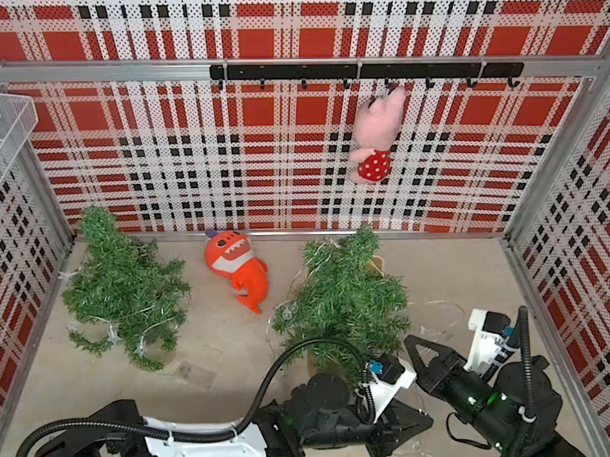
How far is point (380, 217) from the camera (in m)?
1.269
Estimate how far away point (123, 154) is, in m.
1.092
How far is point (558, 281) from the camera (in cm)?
109.7
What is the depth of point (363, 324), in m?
0.762
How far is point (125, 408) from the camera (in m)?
0.491
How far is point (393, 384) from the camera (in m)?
0.641
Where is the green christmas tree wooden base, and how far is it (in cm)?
(129, 295), 77.6 cm
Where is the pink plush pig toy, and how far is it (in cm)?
(377, 124), 94.3 cm
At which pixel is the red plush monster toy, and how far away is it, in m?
(231, 255), 1.088 m
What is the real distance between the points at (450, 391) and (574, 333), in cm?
58.5
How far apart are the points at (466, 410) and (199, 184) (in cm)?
81.7
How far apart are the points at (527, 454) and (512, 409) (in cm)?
6.9
